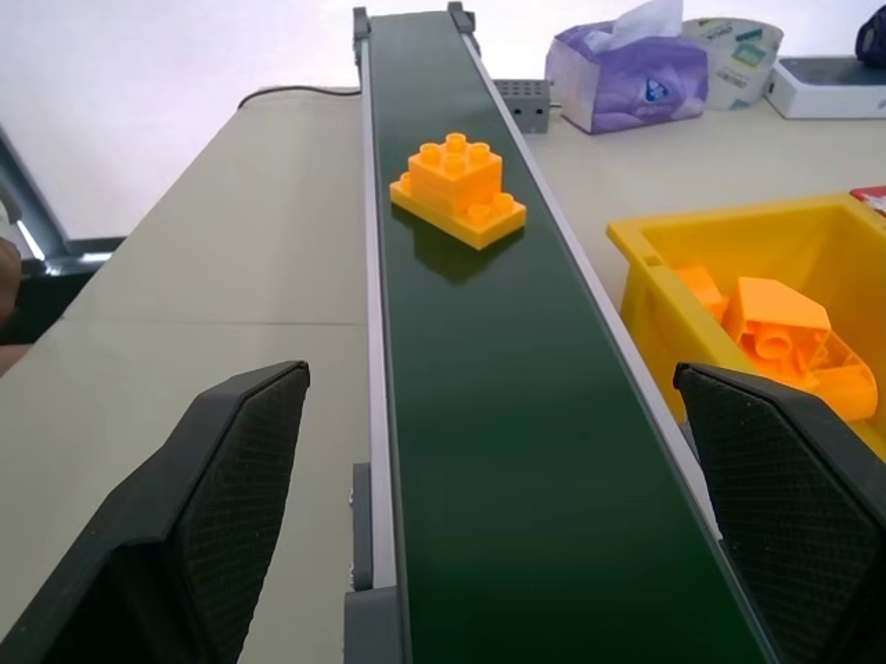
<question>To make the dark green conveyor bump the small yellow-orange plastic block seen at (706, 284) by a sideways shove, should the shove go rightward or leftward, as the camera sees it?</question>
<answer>rightward</answer>
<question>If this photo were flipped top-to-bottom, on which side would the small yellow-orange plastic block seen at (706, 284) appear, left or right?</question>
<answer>right</answer>
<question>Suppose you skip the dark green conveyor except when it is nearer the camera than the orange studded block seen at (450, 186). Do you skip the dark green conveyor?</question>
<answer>no</answer>
